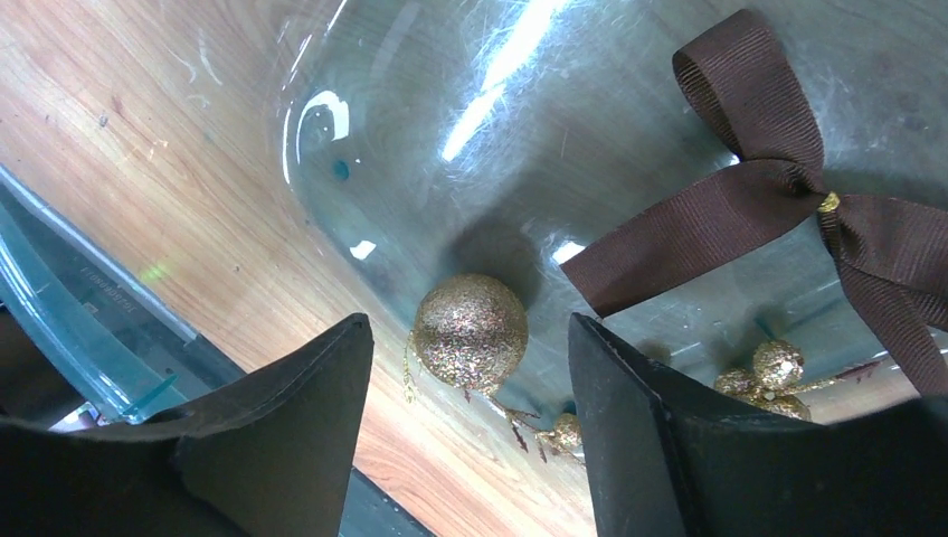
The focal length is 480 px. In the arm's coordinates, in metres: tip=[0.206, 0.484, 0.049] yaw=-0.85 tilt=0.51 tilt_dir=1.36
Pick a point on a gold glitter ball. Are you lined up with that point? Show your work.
Gold glitter ball: at (468, 338)
Spot straight below the gripper: (451, 322)
Error right in the picture ≈ 0.006 m
Error up in the picture ≈ -0.004 m
Picture right, in the arm's axes = (cos(yaw), sin(yaw)) = (cos(-0.85), sin(-0.85)) = (0.660, -0.751)
Picture up, in the arm's axes = (-sin(yaw), cos(yaw)) = (0.751, 0.660)
Move = error right × picture right + error up × picture up = 0.006 × (0.660, -0.751) + (-0.004) × (0.751, 0.660) = (0.001, -0.007) m
Target = tip + move = (0.206, 0.484) + (0.001, -0.007) = (0.207, 0.477) m
Distance to move = √(0.001² + (-0.007)²) = 0.007 m
Lined up (within 0.02 m)? 0.007 < 0.02, so yes
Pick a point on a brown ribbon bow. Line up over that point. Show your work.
Brown ribbon bow: at (755, 198)
Spot straight below the gripper: (451, 322)
Error right in the picture ≈ 0.074 m
Error up in the picture ≈ 0.048 m
Picture right, in the arm's axes = (cos(yaw), sin(yaw)) = (cos(-0.85), sin(-0.85)) = (0.660, -0.751)
Picture up, in the arm's axes = (-sin(yaw), cos(yaw)) = (0.751, 0.660)
Move = error right × picture right + error up × picture up = 0.074 × (0.660, -0.751) + 0.048 × (0.751, 0.660) = (0.085, -0.024) m
Target = tip + move = (0.206, 0.484) + (0.085, -0.024) = (0.291, 0.460) m
Distance to move = √(0.085² + (-0.024)²) = 0.088 m
Lined up before moving (within 0.02 m)? 0.088 ≥ 0.02, so no
